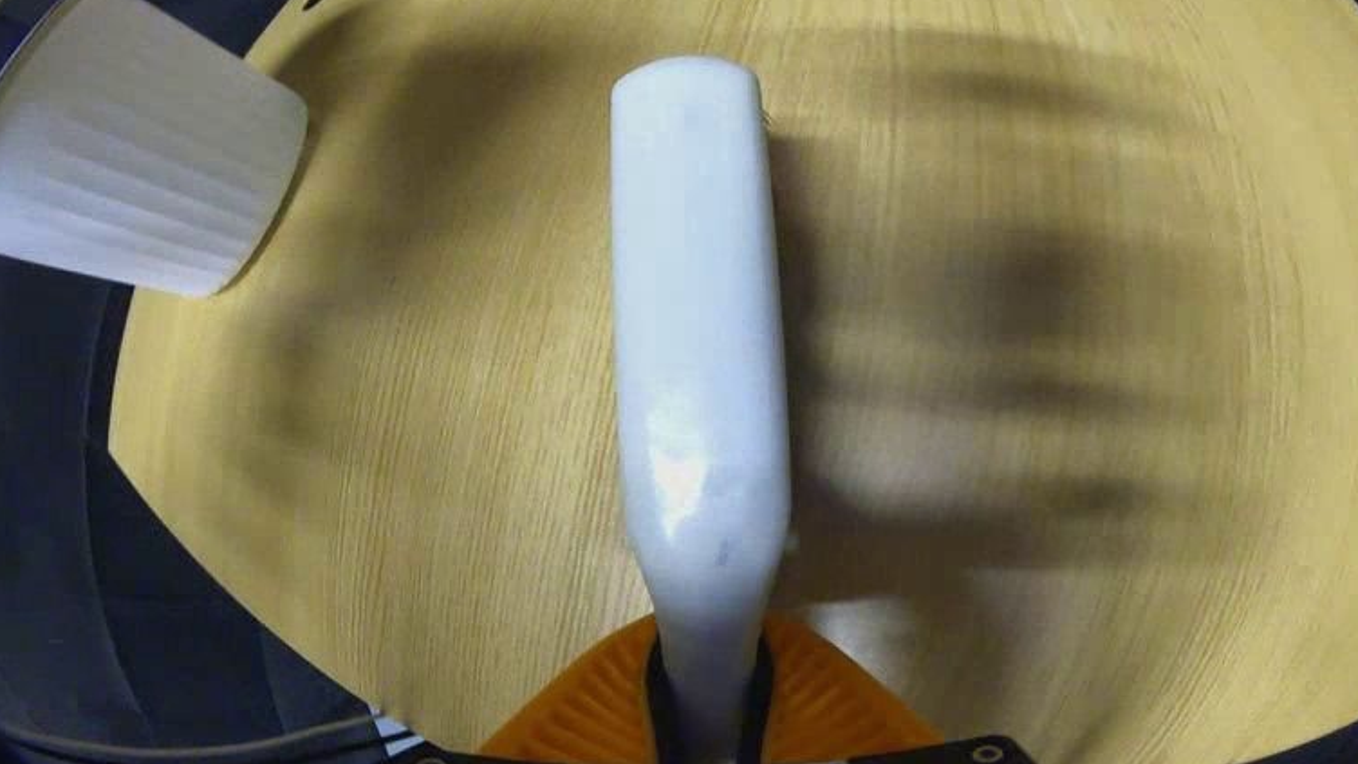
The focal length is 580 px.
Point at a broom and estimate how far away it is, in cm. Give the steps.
Location: (699, 331)
Edges: (622, 489), (790, 480)
Size in the image = √((790 - 622)² + (489 - 480)²) = 168 px
Real size ≈ 3.0 cm
Depth = focal length · real size / size in the image = 580 · 3.0 / 168 = 10.4 cm
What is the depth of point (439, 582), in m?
0.18
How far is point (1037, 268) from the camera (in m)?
0.14
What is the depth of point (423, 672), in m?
0.18
